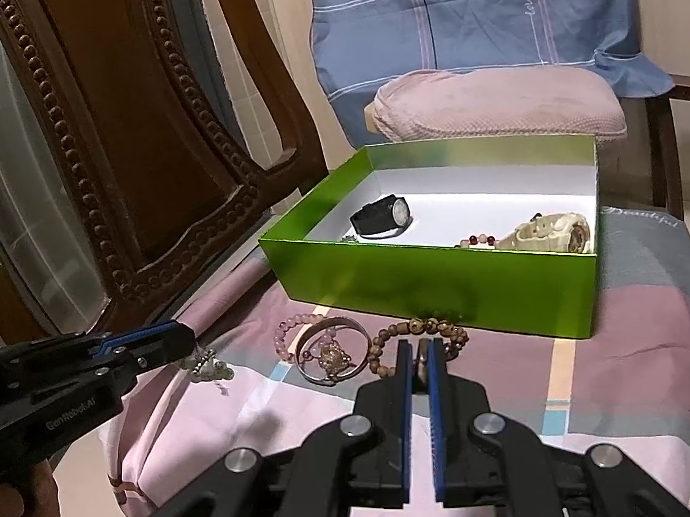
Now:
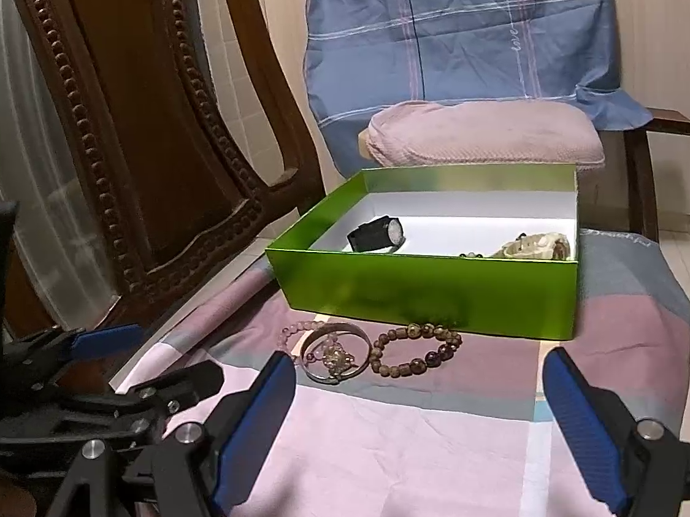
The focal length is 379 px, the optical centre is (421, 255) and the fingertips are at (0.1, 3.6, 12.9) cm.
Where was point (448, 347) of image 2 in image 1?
[453, 346]
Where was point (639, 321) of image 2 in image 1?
[664, 317]
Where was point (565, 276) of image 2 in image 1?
[582, 269]
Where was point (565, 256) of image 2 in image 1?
[583, 240]
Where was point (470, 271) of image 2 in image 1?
[478, 263]
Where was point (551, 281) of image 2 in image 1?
[567, 274]
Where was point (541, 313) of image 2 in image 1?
[556, 308]
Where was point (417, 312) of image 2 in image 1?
[421, 305]
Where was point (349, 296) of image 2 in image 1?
[349, 288]
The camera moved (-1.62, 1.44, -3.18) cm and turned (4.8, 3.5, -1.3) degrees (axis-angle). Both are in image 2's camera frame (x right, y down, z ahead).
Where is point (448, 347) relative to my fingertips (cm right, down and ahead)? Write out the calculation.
In image 1: (453, 346)
Lens distortion: small
With the camera's turn undone = (453, 346) rotated by (-4.8, -3.5, 1.3) degrees = (428, 380)
Disparity in y = 380 - 347 = 33 px
Pixels from centre = 380 - 255 = 125 px
Depth = (focal length * move down - pixels from centre * move ahead) / disparity = (379 * 1.44 - 125 * (-3.18)) / 33 = (545.76 - (-397.5)) / 33 = 943.26 / 33 = 28.6 cm
Right of the camera: about 2.1 cm
Down from the camera: about 7.1 cm
Offset = (right, down, depth) - fingertips = (2.1, 7.1, 28.6) - (0.1, 3.6, 12.9) = (2.0, 3.5, 15.7) cm
Is that point where the fingertips would close? no
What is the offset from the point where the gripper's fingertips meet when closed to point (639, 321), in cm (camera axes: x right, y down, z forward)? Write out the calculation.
In image 1: (664, 317)
Lens distortion: significant, but it mostly cancels in the depth
With the camera's turn undone = (664, 317) rotated by (-4.8, -3.5, 1.3) degrees = (635, 352)
Disparity in y = 352 - 321 = 31 px
Pixels from centre = 352 - 255 = 97 px
Depth = (focal length * move down - pixels from centre * move ahead) / disparity = (379 * 1.44 - 97 * (-3.18)) / 31 = (545.76 - (-308.46)) / 31 = 854.22 / 31 = 27.6 cm
Right of the camera: about 18.3 cm
Down from the camera: about 5.5 cm
Offset = (right, down, depth) - fingertips = (18.3, 5.5, 27.6) - (0.1, 3.6, 12.9) = (18.2, 1.9, 14.7) cm
Is that point where the fingertips would close? no
